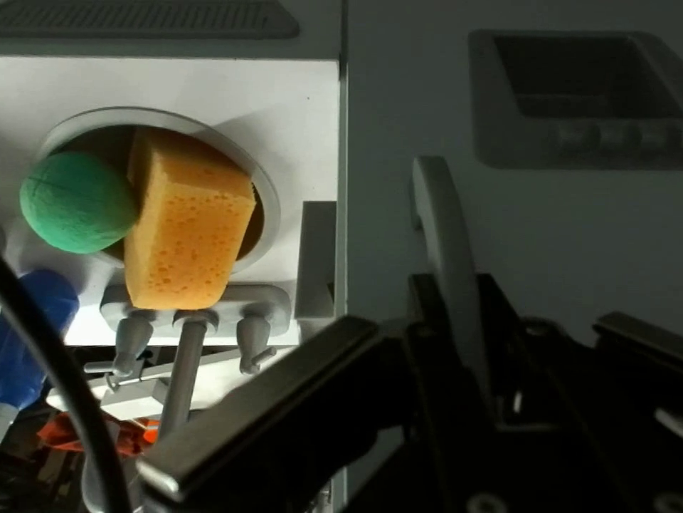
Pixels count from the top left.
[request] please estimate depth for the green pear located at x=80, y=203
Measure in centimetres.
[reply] 31.7 centimetres.
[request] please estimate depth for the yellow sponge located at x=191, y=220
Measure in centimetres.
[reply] 33.0 centimetres.
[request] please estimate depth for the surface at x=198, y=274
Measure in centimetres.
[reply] 35.7 centimetres.
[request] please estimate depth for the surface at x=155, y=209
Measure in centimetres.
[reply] 32.4 centimetres.
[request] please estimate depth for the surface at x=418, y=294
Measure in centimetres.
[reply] 14.4 centimetres.
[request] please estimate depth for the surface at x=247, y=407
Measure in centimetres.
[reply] 9.9 centimetres.
